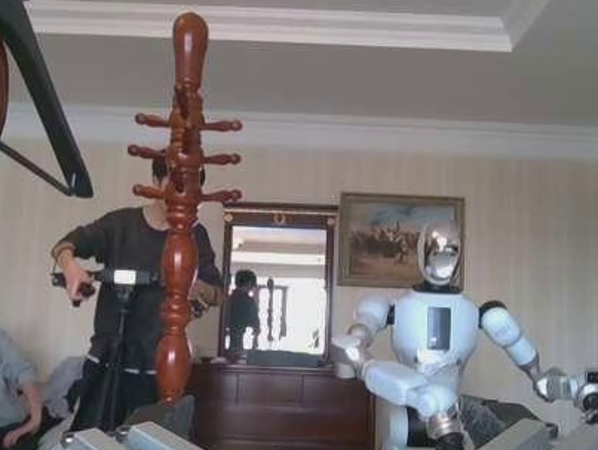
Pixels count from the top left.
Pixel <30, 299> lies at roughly 3.7 m from the camera.
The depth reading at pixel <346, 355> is 1.8 m.
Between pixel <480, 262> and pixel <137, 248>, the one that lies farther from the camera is pixel <480, 262>.
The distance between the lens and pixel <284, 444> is 3.1 m.
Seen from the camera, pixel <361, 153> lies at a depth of 3.9 m.
